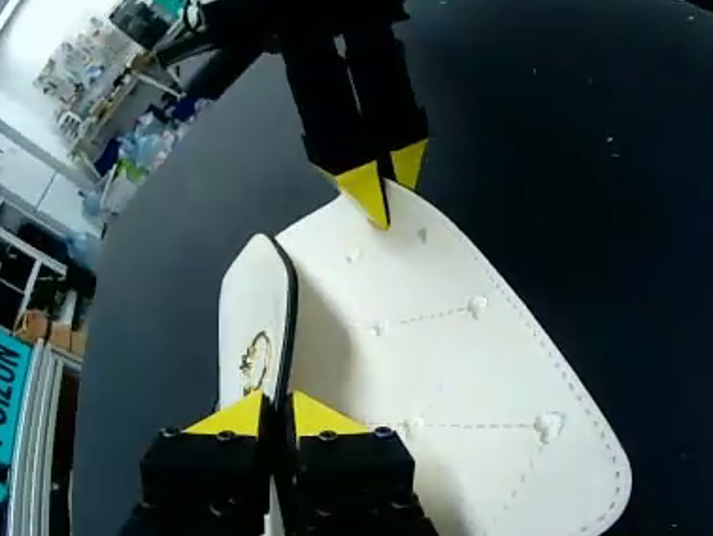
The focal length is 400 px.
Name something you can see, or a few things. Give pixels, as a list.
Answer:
- white bag (429,355)

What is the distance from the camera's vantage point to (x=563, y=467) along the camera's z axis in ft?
0.381

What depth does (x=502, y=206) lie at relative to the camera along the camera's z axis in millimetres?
207

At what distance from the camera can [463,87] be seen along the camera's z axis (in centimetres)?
26.8

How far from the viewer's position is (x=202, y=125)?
611 millimetres

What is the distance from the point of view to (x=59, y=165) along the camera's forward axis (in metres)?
3.404

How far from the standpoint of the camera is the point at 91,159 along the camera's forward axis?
3.660 metres

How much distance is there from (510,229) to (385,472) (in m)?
0.154

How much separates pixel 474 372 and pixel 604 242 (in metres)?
0.091

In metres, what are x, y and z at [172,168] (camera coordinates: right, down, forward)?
(-0.300, -0.166, 0.597)

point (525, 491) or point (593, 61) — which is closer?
point (525, 491)

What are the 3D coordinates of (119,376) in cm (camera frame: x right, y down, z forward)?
(-25.0, 12.1, 36.5)

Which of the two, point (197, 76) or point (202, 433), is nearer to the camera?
point (202, 433)

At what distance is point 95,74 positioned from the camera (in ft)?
11.024

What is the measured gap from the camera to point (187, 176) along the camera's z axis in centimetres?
52.5

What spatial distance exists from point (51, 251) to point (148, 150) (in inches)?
54.28

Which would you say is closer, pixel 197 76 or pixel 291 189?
pixel 291 189

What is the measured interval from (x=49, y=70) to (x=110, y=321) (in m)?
4.642
